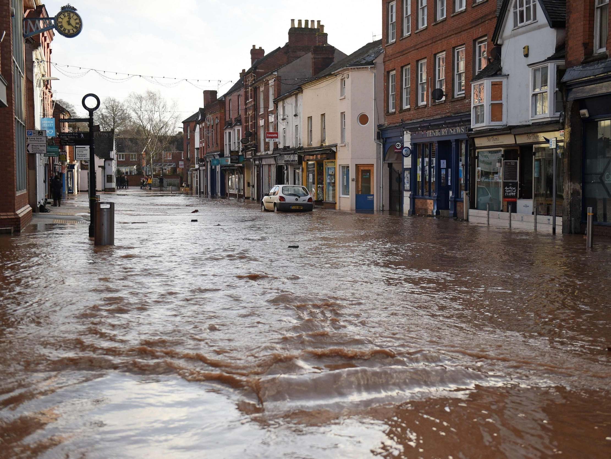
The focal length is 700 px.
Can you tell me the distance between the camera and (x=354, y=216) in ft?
104

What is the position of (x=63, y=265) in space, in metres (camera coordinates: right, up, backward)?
(-4.20, -0.63, -12.18)

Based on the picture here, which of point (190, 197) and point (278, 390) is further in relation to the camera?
point (190, 197)

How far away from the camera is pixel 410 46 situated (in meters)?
33.4

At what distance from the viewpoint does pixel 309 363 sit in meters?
5.84

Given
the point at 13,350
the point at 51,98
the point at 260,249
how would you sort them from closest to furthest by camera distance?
the point at 13,350 → the point at 260,249 → the point at 51,98

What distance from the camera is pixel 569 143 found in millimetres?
20219

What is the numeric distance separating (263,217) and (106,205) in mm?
13845

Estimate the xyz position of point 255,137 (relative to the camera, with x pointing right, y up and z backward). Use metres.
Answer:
(-4.43, 8.03, -61.50)

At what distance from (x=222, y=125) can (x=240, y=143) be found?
9549mm

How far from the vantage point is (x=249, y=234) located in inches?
782

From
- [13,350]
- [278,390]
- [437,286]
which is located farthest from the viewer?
[437,286]

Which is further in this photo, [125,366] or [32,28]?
[32,28]

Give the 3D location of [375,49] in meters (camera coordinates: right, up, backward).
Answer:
(4.01, 10.33, -40.19)

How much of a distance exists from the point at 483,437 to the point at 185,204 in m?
43.3

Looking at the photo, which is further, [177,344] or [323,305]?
[323,305]

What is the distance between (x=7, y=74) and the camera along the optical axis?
63.7ft

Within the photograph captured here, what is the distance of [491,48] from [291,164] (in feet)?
85.2

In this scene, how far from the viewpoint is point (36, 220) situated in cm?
2528

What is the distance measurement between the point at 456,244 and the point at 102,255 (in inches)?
327

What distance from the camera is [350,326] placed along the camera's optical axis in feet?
23.7

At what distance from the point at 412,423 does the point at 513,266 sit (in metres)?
8.60

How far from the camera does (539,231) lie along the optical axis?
22000 millimetres
